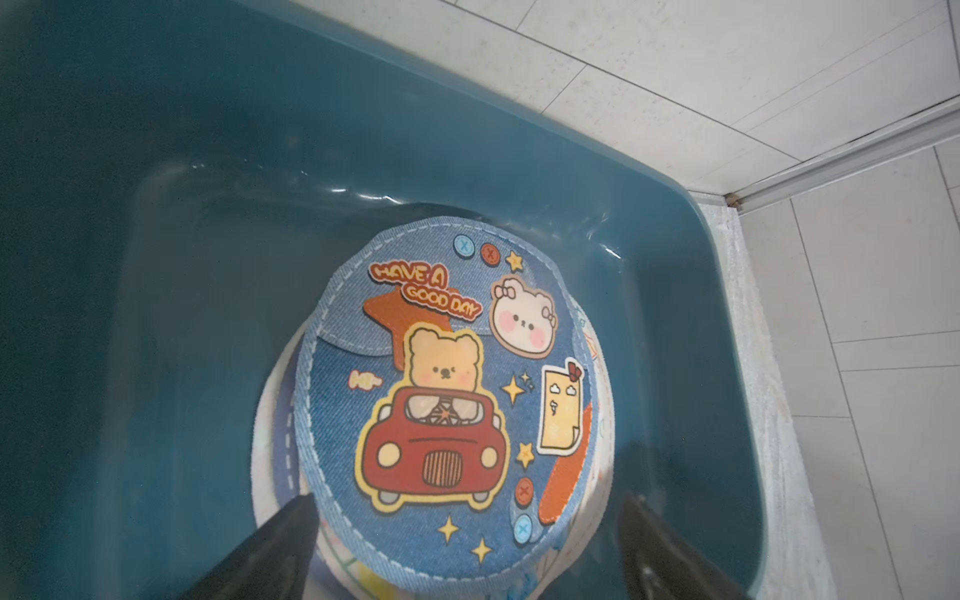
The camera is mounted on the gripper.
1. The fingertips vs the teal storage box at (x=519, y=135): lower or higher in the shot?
Lower
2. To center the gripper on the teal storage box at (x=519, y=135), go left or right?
Right
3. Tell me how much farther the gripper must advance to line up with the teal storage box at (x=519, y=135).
About 0.119 m
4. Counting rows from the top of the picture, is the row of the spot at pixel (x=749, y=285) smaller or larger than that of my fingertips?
Smaller
